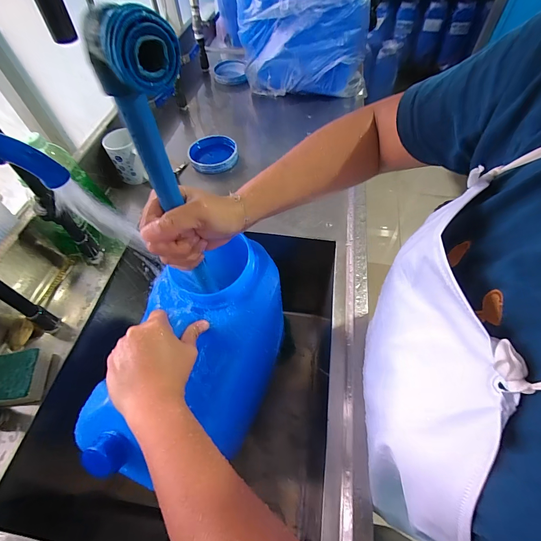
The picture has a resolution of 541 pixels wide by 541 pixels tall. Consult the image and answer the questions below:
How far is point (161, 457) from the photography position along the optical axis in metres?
0.245

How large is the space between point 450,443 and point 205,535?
170 mm

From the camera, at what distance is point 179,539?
0.658ft

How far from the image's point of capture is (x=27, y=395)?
42.7 cm

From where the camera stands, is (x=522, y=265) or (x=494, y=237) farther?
(x=494, y=237)

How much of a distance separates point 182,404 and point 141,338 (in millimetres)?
78

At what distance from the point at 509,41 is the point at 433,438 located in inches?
11.50

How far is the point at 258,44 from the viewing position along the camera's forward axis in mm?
825

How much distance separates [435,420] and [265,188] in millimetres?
252

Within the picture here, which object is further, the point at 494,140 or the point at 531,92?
the point at 494,140

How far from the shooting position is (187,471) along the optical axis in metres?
0.233

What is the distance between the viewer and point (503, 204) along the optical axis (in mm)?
197

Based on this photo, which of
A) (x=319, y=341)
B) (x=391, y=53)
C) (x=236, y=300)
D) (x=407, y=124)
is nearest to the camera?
(x=407, y=124)

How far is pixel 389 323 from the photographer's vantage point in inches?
11.85

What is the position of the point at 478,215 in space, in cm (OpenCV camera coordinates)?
(14.7, -3.9, 21.0)

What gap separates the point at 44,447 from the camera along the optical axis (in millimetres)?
661

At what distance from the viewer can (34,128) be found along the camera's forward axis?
24.75 inches

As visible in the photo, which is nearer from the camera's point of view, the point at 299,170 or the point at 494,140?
the point at 494,140

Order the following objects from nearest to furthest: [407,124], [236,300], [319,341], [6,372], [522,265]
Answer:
[522,265]
[407,124]
[236,300]
[6,372]
[319,341]

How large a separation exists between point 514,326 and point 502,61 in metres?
0.199

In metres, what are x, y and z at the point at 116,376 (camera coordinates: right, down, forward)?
(-0.154, 0.106, 0.297)

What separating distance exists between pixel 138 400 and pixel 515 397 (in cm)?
28.4

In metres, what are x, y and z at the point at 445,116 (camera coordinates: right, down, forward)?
(0.160, -0.140, 0.271)
